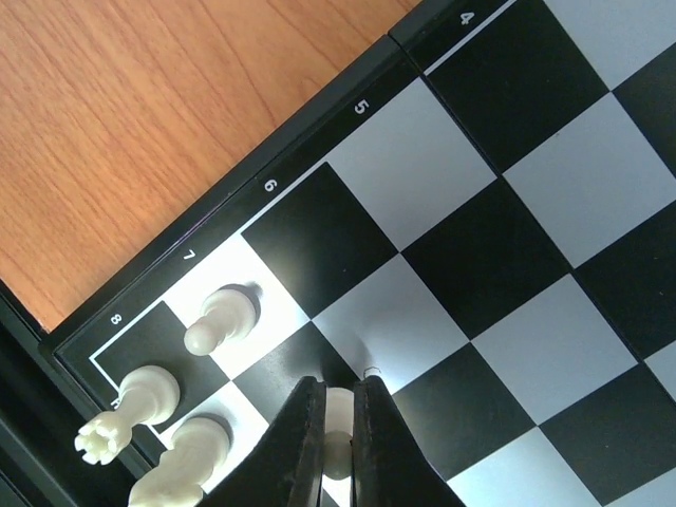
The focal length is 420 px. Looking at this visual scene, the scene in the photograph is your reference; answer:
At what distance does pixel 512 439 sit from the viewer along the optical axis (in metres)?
0.117

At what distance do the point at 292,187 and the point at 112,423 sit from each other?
0.075 metres

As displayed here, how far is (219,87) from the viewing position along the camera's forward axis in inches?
4.94

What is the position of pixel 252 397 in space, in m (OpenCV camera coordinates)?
(-0.026, 0.043, 0.124)

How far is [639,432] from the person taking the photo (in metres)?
0.113

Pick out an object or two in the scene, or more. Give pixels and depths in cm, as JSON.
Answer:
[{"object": "knight", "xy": [180, 470], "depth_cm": 10.9}, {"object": "rook", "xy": [126, 408], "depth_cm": 11.1}, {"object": "cream pawn", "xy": [338, 425], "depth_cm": 9.5}]

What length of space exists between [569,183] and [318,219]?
6.5cm

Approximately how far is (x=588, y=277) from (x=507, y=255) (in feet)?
0.072

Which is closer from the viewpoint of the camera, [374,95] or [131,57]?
[374,95]

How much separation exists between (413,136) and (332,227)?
0.032 m

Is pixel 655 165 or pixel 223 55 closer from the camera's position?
pixel 655 165

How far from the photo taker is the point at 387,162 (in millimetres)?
108

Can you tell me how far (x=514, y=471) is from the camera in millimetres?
119

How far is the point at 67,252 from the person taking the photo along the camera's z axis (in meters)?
0.140

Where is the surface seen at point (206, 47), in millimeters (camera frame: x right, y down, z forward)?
(-40, -62, 124)

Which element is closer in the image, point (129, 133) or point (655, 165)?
point (655, 165)

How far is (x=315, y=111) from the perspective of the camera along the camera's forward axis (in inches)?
4.29

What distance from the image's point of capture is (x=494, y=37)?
3.96 inches
